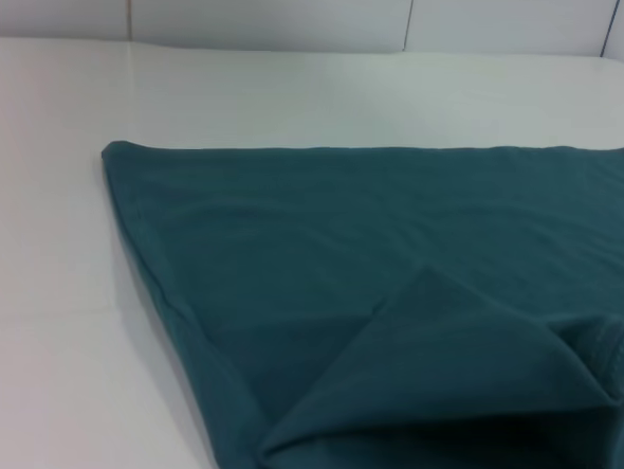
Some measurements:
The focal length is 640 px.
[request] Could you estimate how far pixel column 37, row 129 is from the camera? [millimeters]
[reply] Roughly 538 mm from the viewpoint.
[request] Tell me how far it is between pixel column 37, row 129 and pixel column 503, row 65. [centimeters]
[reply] Close to 69.5 cm.
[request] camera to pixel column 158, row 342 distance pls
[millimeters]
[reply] That's 308 mm.
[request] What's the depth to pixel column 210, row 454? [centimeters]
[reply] Roughly 25.6 cm from the viewpoint.
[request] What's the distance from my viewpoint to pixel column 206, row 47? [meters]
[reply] Depth: 0.867 m.
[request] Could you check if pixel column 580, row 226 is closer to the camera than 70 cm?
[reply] Yep
